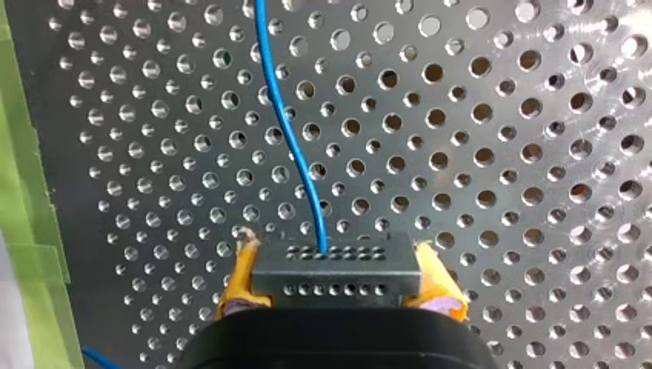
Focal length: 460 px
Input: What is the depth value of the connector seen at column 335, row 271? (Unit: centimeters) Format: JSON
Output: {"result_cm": 10.9}
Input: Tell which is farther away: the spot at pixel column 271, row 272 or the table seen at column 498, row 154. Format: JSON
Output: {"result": "table seen at column 498, row 154"}
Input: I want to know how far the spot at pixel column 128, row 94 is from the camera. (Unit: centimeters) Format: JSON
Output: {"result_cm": 24.6}
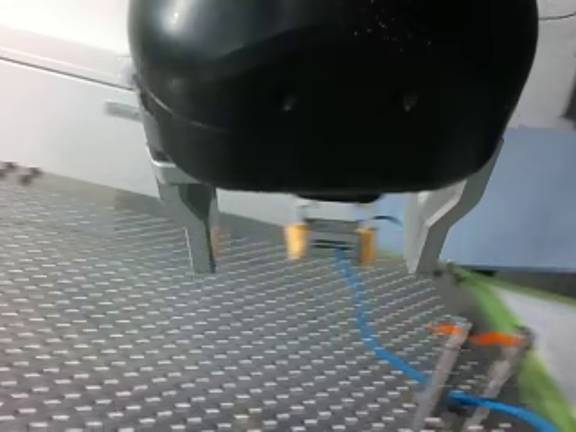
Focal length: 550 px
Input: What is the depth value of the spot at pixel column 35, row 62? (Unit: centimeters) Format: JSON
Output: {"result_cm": 104.0}
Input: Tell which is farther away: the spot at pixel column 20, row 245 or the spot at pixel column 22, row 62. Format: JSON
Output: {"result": "spot at pixel column 22, row 62"}
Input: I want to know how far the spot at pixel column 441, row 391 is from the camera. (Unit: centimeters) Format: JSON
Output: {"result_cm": 22.7}
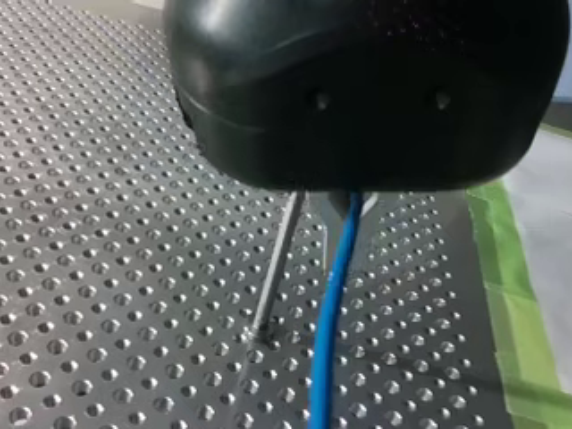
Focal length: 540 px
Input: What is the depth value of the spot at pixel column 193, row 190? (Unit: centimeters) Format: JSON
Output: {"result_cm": 40.9}
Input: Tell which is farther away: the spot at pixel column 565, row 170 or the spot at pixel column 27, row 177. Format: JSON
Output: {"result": "spot at pixel column 565, row 170"}
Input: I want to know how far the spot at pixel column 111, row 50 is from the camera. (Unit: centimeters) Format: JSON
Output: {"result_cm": 56.0}
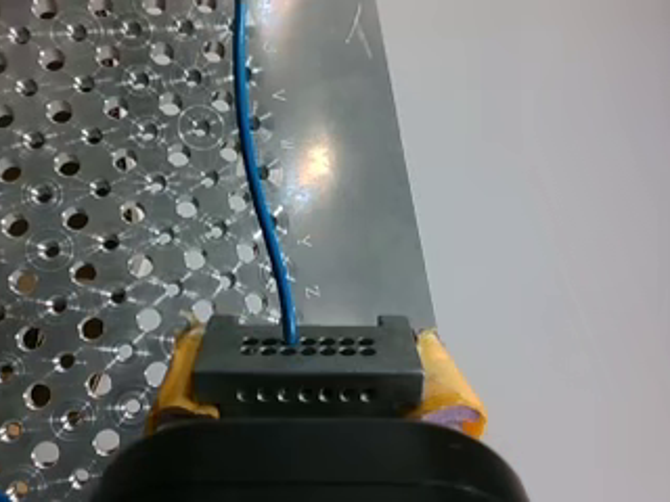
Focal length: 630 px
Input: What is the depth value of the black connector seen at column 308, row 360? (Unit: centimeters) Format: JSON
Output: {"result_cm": 10.6}
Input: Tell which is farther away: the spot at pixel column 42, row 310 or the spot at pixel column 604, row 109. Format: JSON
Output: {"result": "spot at pixel column 604, row 109"}
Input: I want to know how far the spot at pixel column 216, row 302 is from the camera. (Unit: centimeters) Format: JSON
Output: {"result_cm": 23.3}
